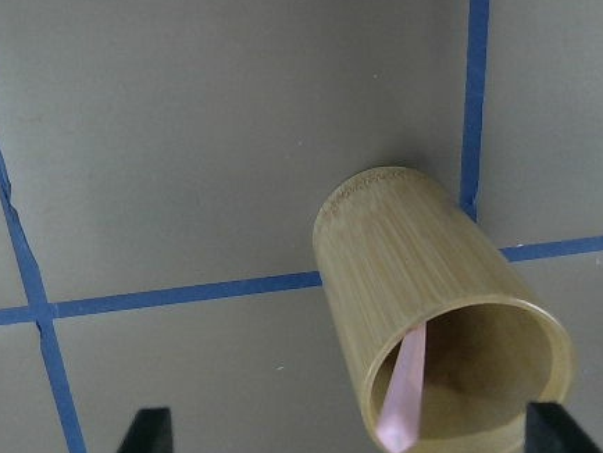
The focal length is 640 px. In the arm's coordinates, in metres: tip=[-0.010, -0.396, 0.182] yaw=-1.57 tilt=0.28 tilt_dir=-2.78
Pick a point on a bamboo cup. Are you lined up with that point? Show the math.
Bamboo cup: at (403, 260)
Spot straight below the gripper: (282, 178)
Error right in the image ≈ 0.041 m
Error up in the image ≈ -0.006 m
Image right, in the arm's axes = (cos(yaw), sin(yaw)) = (cos(-1.57), sin(-1.57)) = (0.001, -1.000)
Image up, in the arm's axes = (-sin(yaw), cos(yaw)) = (1.000, 0.001)
Move = error right × image right + error up × image up = 0.041 × (0.001, -1.000) + (-0.006) × (1.000, 0.001) = (-0.006, -0.041) m
New position = tip + move = (-0.010, -0.396) + (-0.006, -0.041) = (-0.016, -0.437) m
Length of the move = √((-0.006)² + (-0.041)²) = 0.041 m
Lined up (within 0.02 m)? 0.041 ≥ 0.02, so no
